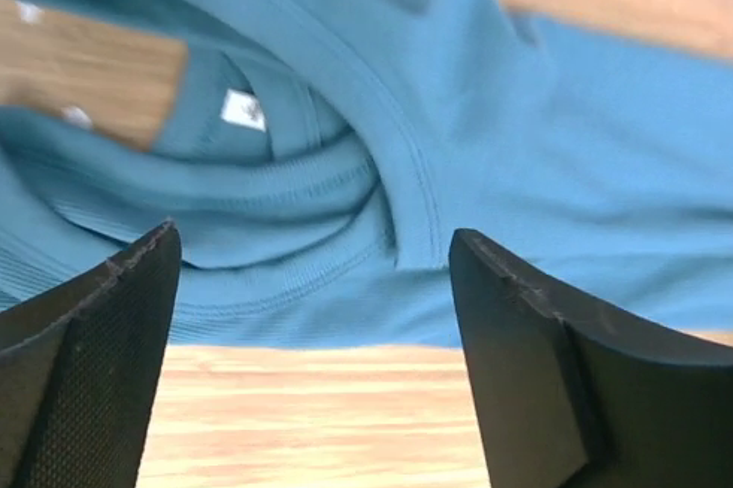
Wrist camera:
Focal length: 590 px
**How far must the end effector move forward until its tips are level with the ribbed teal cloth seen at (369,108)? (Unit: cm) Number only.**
7.4

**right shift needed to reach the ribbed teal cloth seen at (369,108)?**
yes

